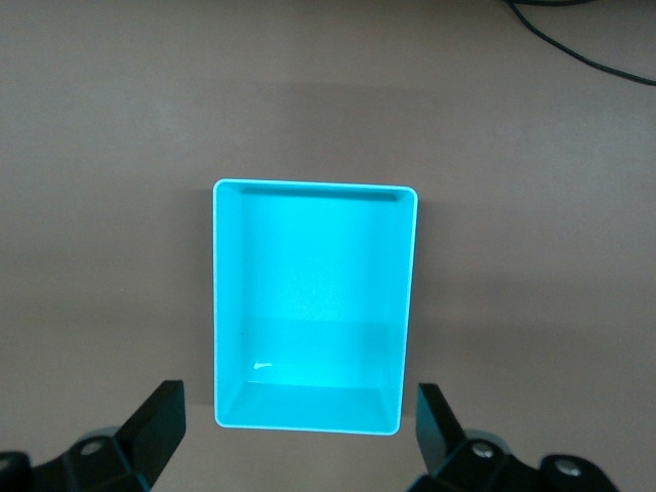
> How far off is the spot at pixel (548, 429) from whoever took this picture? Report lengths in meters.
0.589m
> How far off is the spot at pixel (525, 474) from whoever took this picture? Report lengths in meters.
0.102m
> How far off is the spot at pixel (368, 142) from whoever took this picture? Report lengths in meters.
0.538m
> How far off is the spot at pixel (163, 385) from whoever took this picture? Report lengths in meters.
0.143m
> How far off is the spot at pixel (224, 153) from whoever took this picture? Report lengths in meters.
0.546m
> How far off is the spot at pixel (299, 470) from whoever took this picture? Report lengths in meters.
0.610m
